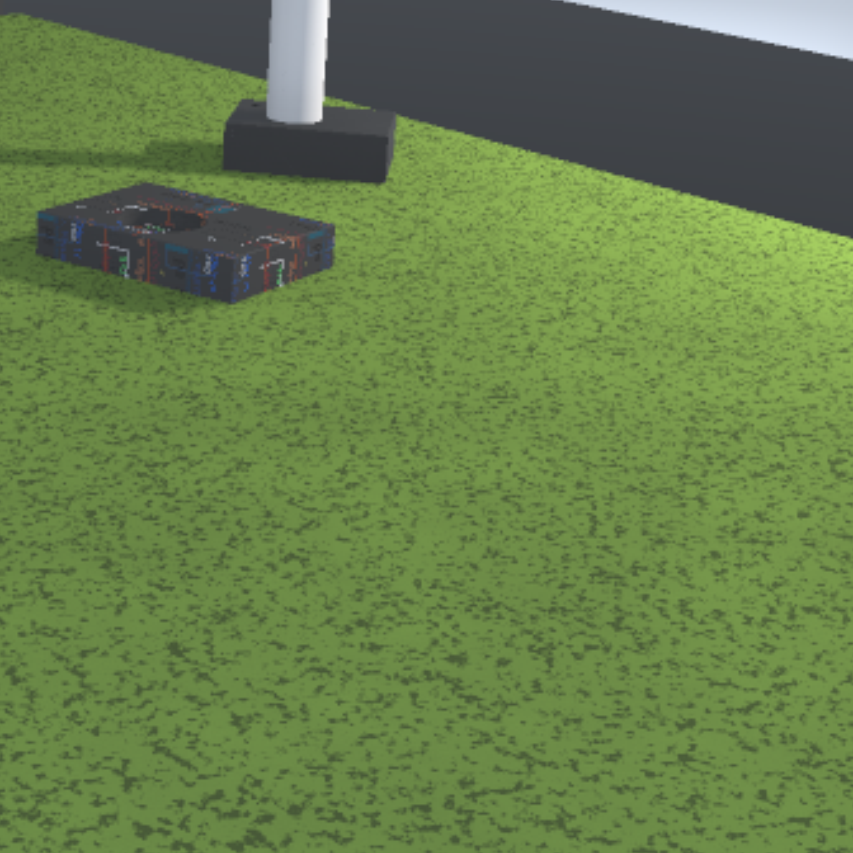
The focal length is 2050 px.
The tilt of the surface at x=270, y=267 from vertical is 0°.
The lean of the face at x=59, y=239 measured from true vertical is 0°.
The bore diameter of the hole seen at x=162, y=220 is 1.3 inches.
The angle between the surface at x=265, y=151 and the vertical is 0°.
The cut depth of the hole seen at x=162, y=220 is 0.2 inches.
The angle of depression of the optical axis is 20°.
